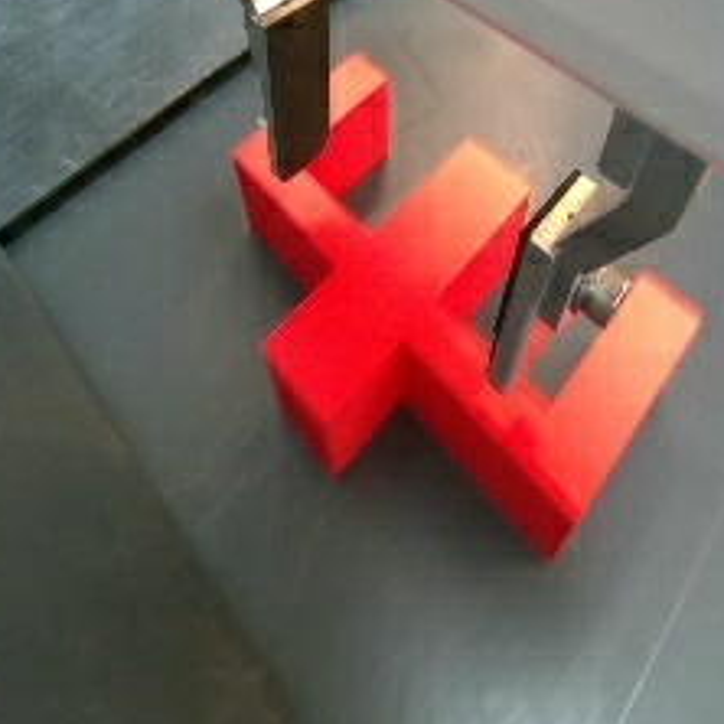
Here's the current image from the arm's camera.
Pixel <627, 497> or pixel <256, 295>, which one's closer?
Answer: pixel <627, 497>
Need to know the nearer one: pixel <288, 53> or pixel <44, 256>.
Answer: pixel <288, 53>
how far away is pixel <373, 353> from pixel <44, 256>
Report lengths in inches.
Answer: ~6.3 inches
Which has the larger depth value, pixel <637, 663> or pixel <47, 288>?
Answer: pixel <47, 288>
So how far away from us is pixel <373, 353> in this picture in inches?
Answer: ~6.2 inches
How far is pixel <256, 295> to pixel <627, 497> in inches?
Answer: ~5.7 inches
Report the point-to-point distance between pixel <637, 663> and pixel <288, 53>. Report lengths in inches.
Answer: ~6.3 inches
